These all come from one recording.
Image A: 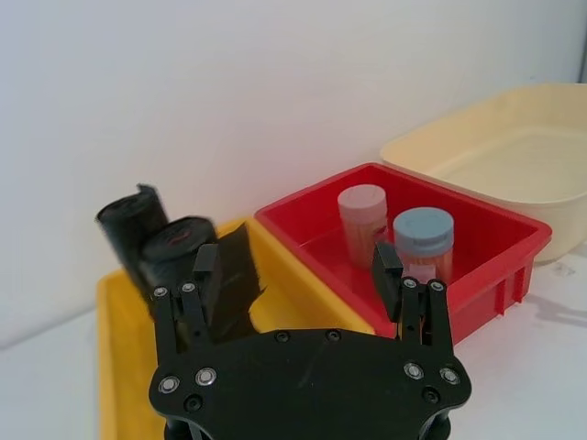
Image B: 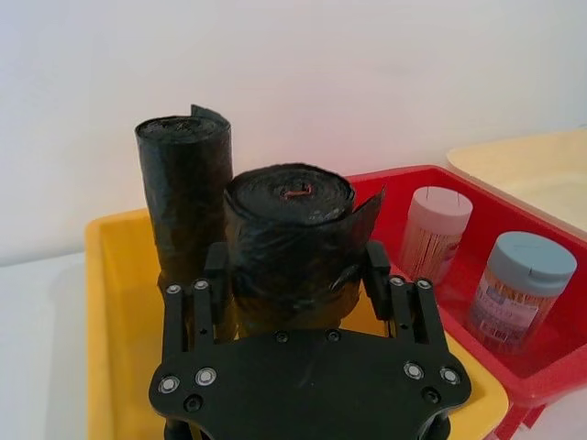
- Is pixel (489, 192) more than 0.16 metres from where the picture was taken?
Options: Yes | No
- Yes
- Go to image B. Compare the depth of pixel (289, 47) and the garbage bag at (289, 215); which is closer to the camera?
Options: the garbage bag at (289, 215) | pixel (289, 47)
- the garbage bag at (289, 215)
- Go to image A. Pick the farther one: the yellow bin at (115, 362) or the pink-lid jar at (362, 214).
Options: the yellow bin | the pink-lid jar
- the pink-lid jar
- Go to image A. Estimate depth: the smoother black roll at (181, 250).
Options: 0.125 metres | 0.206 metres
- 0.206 metres
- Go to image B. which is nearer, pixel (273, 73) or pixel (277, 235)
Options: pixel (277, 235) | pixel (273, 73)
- pixel (277, 235)
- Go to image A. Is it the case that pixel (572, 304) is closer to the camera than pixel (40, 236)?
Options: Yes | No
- Yes
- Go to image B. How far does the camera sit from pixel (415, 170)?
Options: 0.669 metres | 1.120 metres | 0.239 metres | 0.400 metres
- 0.400 metres
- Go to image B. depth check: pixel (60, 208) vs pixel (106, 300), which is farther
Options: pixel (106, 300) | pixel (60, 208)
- pixel (60, 208)
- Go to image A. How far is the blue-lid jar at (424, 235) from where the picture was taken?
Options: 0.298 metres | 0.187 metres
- 0.298 metres
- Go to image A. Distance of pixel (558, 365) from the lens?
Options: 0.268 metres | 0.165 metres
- 0.268 metres
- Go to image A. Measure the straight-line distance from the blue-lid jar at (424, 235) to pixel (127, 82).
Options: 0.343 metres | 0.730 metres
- 0.343 metres
